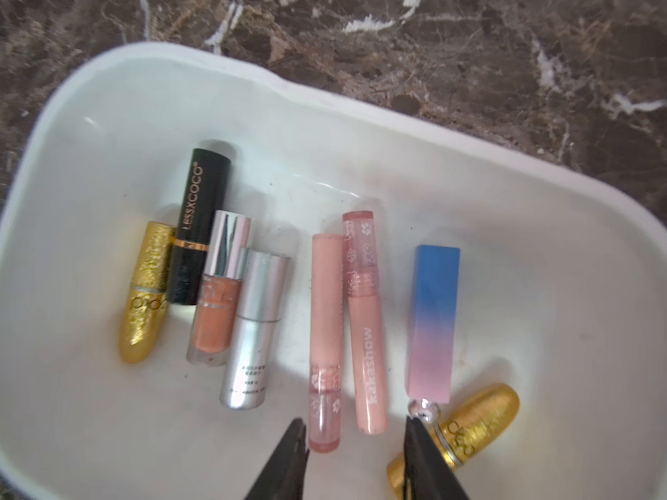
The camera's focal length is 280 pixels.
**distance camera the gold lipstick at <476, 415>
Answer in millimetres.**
Around 130 mm.

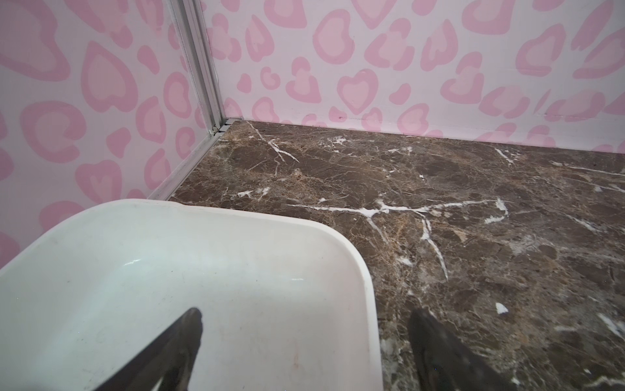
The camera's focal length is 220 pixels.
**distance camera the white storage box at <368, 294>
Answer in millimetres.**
Around 135 mm.

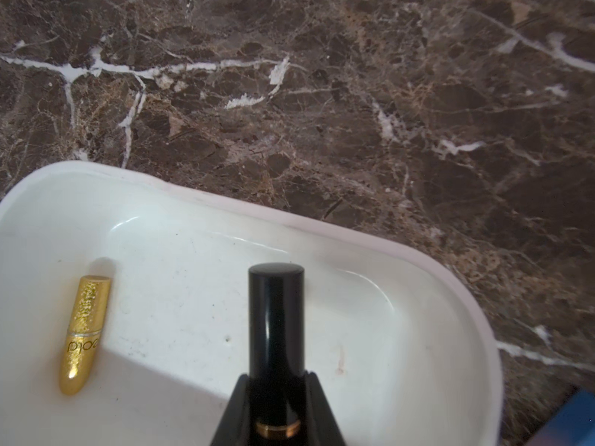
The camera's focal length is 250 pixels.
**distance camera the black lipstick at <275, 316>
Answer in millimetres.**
Around 76 mm.

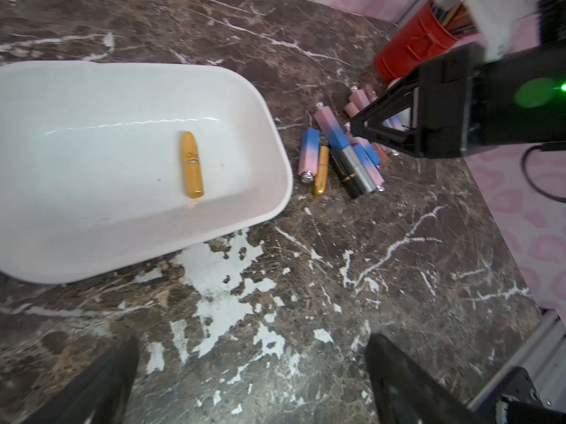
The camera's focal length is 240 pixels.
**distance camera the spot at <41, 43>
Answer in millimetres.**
Around 223 mm.

